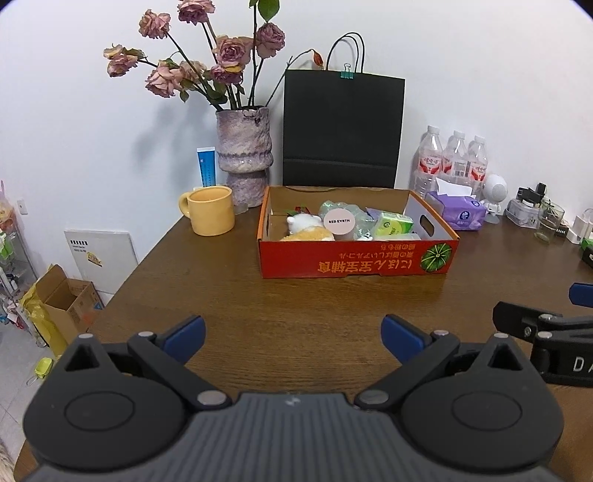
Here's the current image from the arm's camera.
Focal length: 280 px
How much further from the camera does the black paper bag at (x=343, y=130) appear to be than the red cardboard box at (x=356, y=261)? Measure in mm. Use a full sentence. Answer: The depth of the black paper bag at (x=343, y=130) minus the depth of the red cardboard box at (x=356, y=261) comes out to 123 mm.
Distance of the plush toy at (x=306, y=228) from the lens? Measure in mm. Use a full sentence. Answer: The camera depth at the plush toy at (x=306, y=228) is 448 mm.
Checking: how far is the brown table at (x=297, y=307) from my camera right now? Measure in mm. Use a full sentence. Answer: The depth of the brown table at (x=297, y=307) is 375 mm.
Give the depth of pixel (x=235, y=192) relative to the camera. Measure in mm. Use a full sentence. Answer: In camera coordinates, pixel (x=235, y=192) has a depth of 647 mm.
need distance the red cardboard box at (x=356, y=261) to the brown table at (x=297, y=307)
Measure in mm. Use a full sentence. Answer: The real-world distance between the red cardboard box at (x=356, y=261) and the brown table at (x=297, y=307) is approximately 115 mm.
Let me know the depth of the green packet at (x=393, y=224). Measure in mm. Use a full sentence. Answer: Relative to the camera, the green packet at (x=393, y=224) sits at a depth of 447 mm.
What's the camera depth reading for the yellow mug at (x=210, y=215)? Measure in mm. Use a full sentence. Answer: The yellow mug at (x=210, y=215) lies at roughly 521 mm from the camera.
